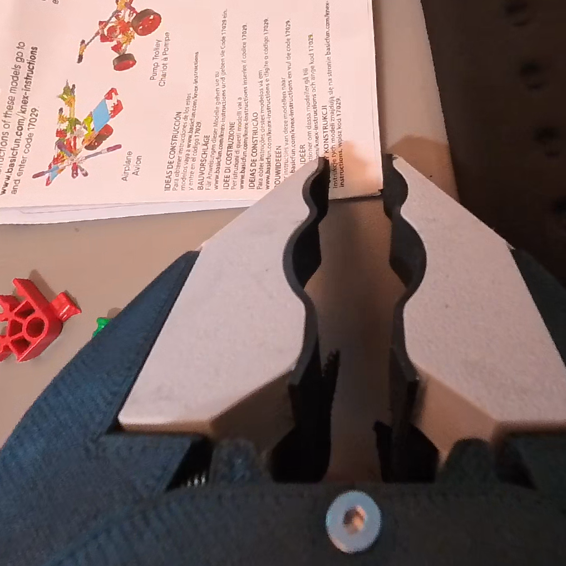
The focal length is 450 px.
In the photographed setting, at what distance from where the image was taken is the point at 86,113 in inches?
6.81

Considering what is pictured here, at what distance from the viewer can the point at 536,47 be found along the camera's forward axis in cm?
11.6

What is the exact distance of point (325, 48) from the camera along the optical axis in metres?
0.151

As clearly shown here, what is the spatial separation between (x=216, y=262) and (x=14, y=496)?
0.150ft

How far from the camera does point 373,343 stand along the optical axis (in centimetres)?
14.3

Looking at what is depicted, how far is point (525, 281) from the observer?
8.1cm

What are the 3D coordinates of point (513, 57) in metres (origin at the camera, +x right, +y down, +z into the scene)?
(0.071, -0.070, 0.118)

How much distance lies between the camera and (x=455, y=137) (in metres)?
0.131

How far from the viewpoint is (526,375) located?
0.219ft

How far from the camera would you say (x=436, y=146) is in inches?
5.55

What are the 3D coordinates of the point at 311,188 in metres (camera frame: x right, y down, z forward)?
(0.009, -0.026, 0.116)

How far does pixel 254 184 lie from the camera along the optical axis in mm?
156

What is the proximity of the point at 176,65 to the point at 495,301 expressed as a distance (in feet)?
0.483

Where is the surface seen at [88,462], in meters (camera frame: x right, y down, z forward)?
(-0.024, 0.022, 0.068)
